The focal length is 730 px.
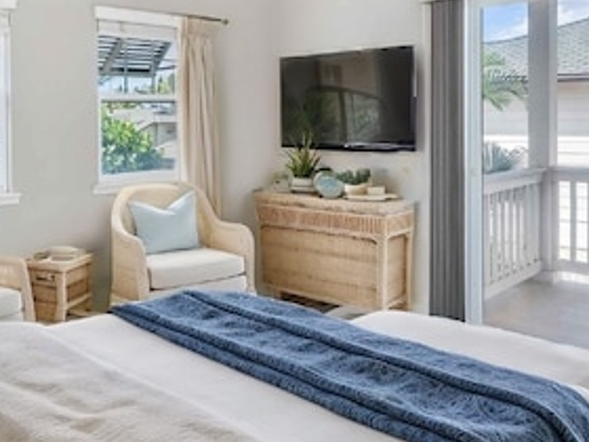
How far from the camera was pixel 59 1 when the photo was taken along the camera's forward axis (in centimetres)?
455

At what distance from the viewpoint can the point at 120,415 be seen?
164 centimetres

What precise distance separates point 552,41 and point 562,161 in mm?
699

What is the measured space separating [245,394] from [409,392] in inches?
17.1

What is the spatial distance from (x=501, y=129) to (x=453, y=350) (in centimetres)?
253

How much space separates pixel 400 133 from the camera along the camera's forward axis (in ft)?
16.0

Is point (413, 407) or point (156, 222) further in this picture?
point (156, 222)

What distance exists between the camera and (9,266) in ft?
12.7

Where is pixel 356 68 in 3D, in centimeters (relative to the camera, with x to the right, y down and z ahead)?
(43, -107, 510)

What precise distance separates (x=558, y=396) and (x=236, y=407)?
835 mm

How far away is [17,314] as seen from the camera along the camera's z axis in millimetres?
3718

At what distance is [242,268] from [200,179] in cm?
89

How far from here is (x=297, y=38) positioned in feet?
18.4

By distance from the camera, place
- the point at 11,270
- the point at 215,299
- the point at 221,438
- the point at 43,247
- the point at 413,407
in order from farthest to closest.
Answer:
the point at 43,247 > the point at 11,270 > the point at 215,299 > the point at 413,407 > the point at 221,438

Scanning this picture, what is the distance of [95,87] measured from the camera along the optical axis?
477 centimetres

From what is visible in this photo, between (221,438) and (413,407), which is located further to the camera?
(413,407)

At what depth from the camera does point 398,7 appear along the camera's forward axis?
4915 mm

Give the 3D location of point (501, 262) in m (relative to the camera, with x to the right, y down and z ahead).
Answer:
(1.33, 0.26, 4.71)

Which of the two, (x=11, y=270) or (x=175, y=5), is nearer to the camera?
(x=11, y=270)

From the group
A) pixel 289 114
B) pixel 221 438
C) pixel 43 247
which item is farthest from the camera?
pixel 289 114

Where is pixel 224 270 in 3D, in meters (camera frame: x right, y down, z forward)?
(-0.44, 0.31, 4.56)

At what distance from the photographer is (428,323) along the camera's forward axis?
265 cm

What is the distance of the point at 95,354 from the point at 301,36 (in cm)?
382
